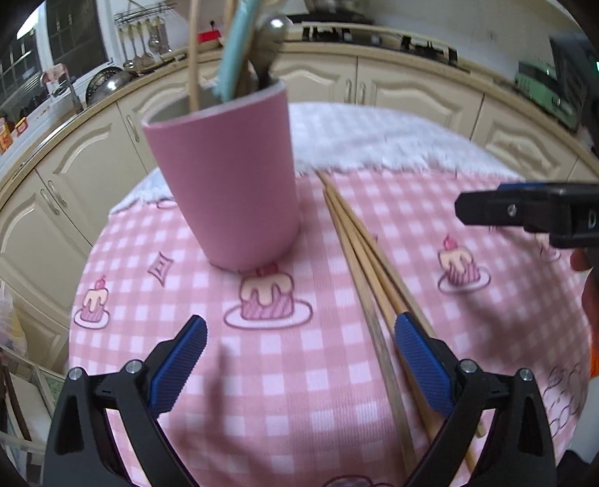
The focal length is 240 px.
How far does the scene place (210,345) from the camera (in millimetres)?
129

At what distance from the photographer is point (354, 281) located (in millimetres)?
152

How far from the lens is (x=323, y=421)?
10.0 cm

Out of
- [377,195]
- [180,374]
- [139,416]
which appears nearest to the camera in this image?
[139,416]

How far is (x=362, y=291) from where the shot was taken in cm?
14.6

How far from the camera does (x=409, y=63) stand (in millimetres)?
490

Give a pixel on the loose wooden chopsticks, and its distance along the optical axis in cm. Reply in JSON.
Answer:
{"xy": [369, 258], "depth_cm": 16.1}

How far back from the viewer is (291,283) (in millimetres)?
154

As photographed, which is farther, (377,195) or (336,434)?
(377,195)

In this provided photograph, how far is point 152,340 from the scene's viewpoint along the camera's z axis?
0.423ft

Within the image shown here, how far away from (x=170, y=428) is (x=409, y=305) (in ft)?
0.550

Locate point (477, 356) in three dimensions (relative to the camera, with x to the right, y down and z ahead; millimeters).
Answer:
(116, 73, 109)

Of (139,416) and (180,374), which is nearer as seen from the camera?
(139,416)

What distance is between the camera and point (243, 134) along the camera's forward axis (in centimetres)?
9.2

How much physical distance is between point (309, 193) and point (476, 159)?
24.9 cm

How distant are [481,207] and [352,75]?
0.752m

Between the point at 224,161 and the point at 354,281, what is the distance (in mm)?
107

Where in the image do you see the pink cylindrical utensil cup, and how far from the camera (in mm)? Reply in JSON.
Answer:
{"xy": [228, 173], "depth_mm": 102}

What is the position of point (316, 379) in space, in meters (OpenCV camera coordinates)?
(0.009, 0.075, 0.115)
